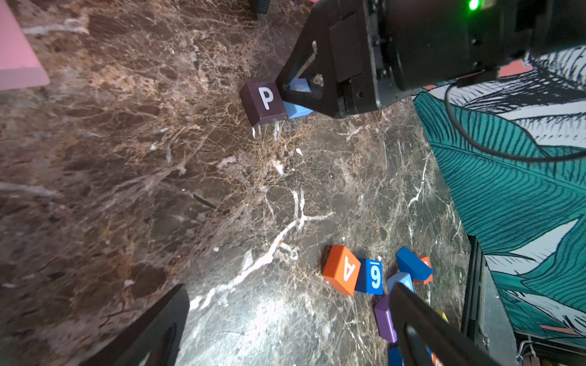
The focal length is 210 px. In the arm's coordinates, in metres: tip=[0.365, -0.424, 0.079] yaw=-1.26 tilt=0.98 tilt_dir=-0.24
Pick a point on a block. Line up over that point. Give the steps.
Block: pixel (342, 269)
Going straight down, the gripper lands at: (236, 280)
Offset right in the image ≈ 0.093 m
Offset up in the image ≈ 0.003 m
Image right, in the arm's axes = (cos(yaw), sin(yaw)) = (cos(-1.26), sin(-1.26)) = (0.306, -0.952)
Image up, in the arm's axes = (-sin(yaw), cos(yaw)) = (0.952, 0.306)
Move = offset right × image right + offset up × image up = 0.093 × (0.306, -0.952) + 0.003 × (0.952, 0.306) = (0.031, -0.088) m
New position = tip + move = (0.365, -0.424) + (0.031, -0.088) = (0.396, -0.512) m
Distance to move = √(0.031² + (-0.088)²) = 0.093 m
Lined up already (within 0.02 m)? 0.093 ≥ 0.02, so no
